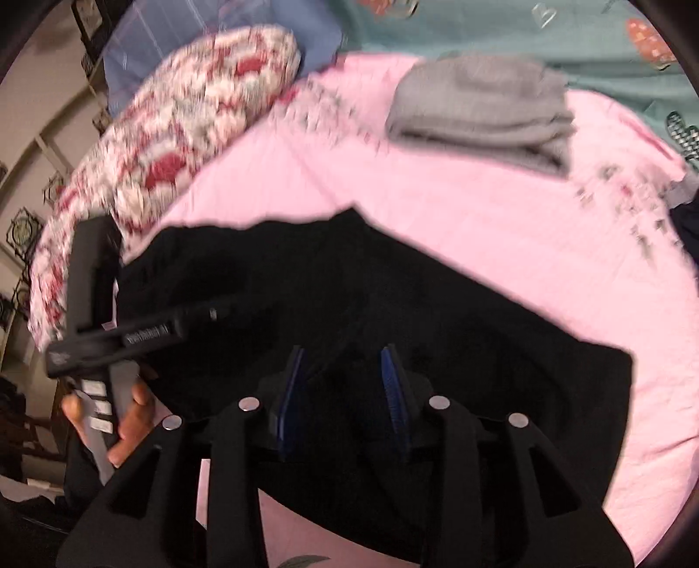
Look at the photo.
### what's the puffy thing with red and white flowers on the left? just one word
pillow

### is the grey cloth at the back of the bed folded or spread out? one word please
folded

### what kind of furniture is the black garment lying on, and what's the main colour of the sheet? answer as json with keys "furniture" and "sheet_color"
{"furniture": "bed", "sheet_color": "pink"}

### Which of point (483, 226) or the floral pillow at (175, 131) is the shorter distance from the camera?
Point (483, 226).

